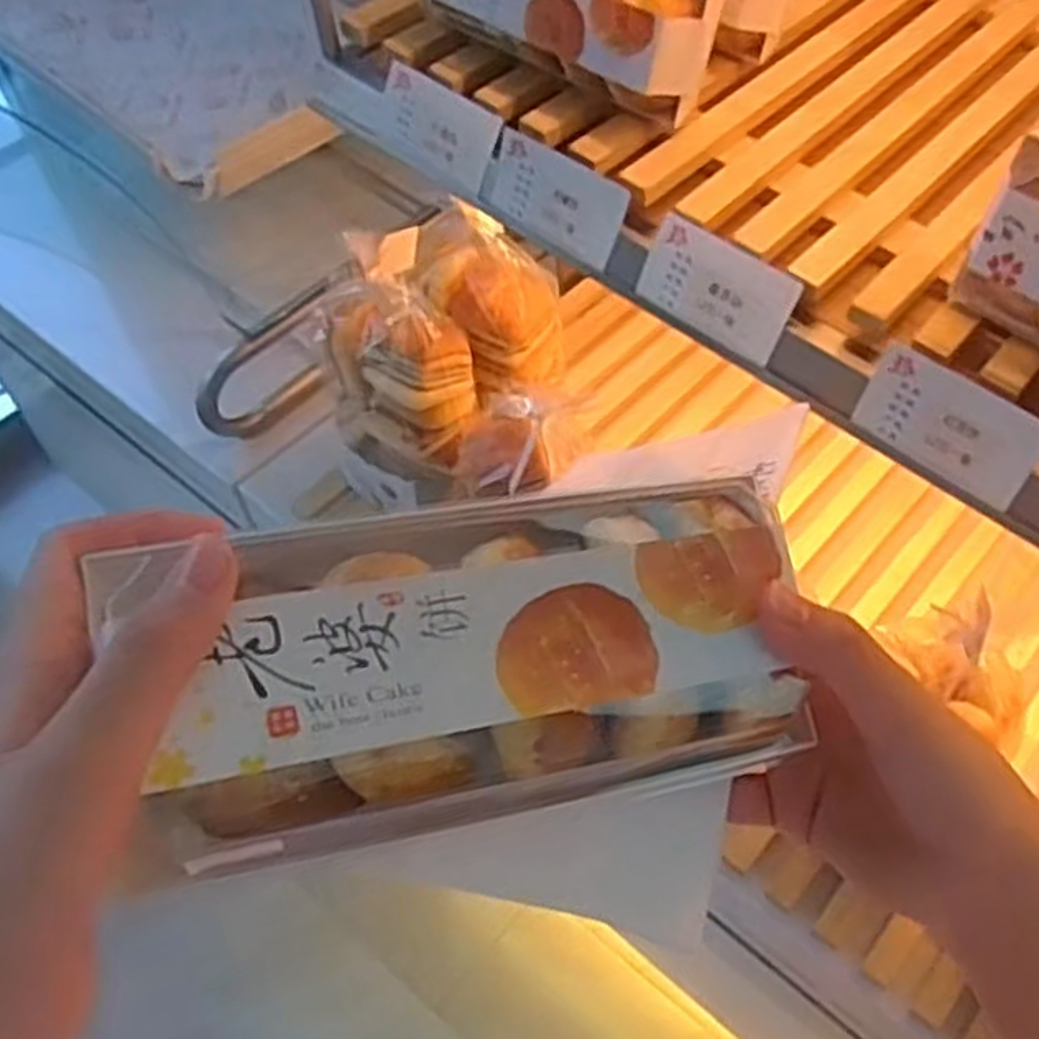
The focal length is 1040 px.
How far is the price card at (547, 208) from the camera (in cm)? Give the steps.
Edge pixels: (490, 168), (619, 232)
Actual size ≈ 8.3 cm
Size in the image = sqrt((619 - 490)^2 + (232 - 168)^2) = 144 px
Depth = focal length * actual size / size in the image = 1040 * 8.3 / 144 = 59.9 cm
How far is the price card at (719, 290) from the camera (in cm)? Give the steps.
Edge pixels: (647, 253), (786, 327)
Actual size ≈ 8.4 cm
Size in the image = sqrt((786 - 647)^2 + (327 - 253)^2) = 157 px
Depth = focal length * actual size / size in the image = 1040 * 8.4 / 157 = 55.6 cm
